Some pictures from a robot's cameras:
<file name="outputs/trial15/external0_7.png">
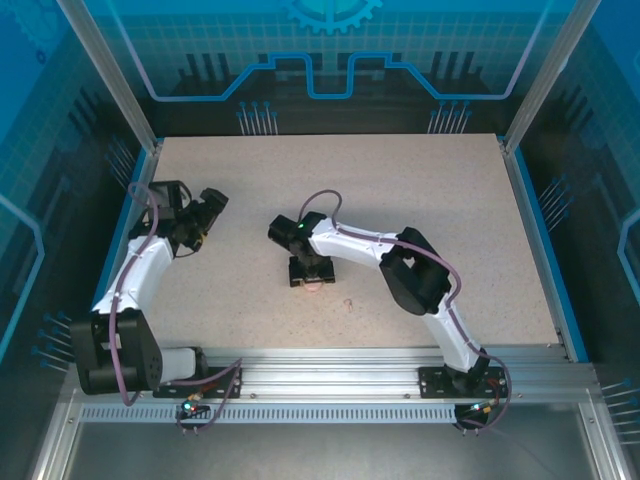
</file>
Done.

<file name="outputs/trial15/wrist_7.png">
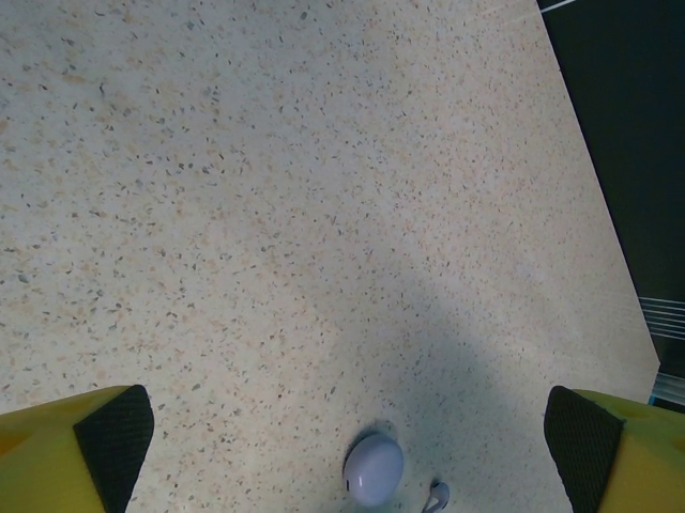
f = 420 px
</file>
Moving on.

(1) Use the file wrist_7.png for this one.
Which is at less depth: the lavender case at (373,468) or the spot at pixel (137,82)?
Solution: the spot at pixel (137,82)
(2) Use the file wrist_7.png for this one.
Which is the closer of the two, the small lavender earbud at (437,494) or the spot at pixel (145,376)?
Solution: the spot at pixel (145,376)
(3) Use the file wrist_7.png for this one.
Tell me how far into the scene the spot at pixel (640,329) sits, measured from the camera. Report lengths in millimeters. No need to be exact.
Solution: approx. 700 mm
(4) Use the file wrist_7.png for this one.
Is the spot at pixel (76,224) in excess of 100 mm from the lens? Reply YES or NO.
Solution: YES
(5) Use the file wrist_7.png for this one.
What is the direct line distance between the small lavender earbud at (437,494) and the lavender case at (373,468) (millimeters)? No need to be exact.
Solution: approx. 111 mm
